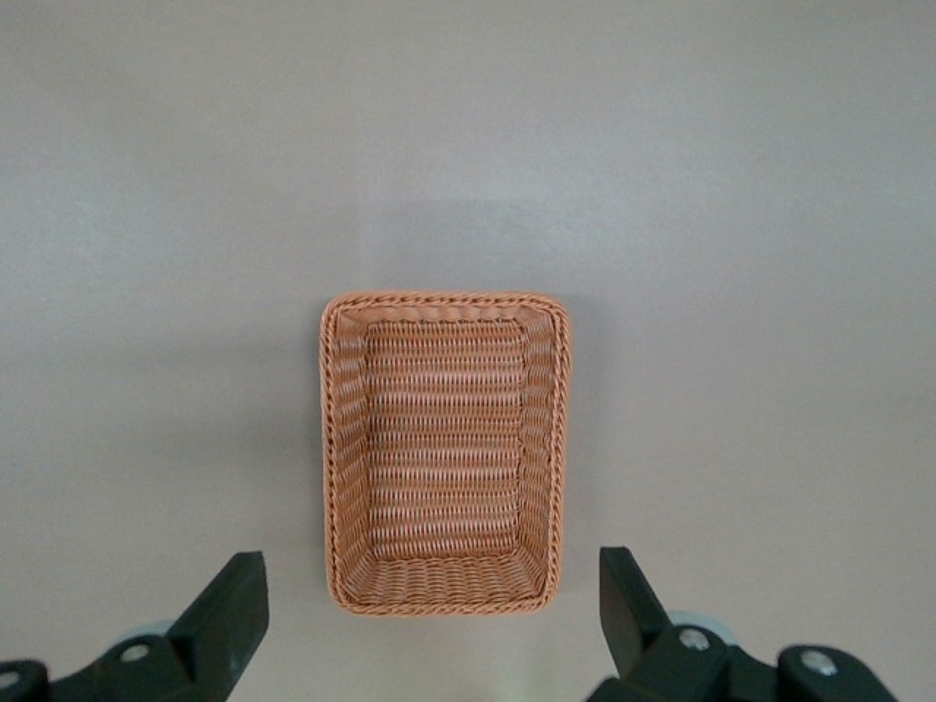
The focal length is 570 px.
Q1. Edge to edge, how wide is the basket seen at (x=446, y=383)?
A1. I'd say 23.9 centimeters.

Q2. I'd like the distance from the camera to the basket seen at (x=446, y=383).
A2. I'd estimate 61.0 centimeters.

